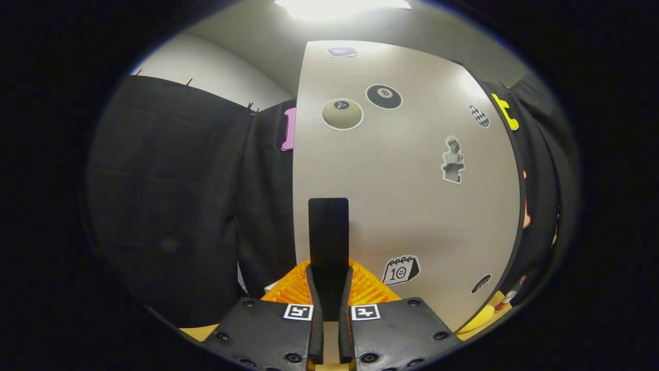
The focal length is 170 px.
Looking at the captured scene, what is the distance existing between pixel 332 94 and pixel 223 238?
933 millimetres

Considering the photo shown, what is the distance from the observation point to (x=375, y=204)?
0.605 feet

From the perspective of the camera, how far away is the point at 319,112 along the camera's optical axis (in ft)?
0.641

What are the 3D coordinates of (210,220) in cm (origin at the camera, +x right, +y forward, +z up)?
(-63.7, 68.9, -16.9)

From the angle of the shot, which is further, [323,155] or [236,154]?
[236,154]

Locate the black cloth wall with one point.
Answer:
[170,196]

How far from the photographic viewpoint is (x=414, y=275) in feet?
0.577

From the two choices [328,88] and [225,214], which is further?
[225,214]

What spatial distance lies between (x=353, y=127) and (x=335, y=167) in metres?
0.064

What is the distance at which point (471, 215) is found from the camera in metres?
0.178

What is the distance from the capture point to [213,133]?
692mm

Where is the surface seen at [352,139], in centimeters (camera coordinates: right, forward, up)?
(2.2, 19.1, 7.2)

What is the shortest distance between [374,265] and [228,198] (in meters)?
0.886

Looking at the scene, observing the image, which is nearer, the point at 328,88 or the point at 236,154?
the point at 328,88

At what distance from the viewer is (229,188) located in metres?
0.808

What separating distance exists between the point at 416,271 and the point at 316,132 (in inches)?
9.42

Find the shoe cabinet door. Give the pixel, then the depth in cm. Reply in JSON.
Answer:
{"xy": [412, 206], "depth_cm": 18.2}

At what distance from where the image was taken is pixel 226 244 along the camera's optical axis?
0.754 metres

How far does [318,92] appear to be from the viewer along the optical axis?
0.196m
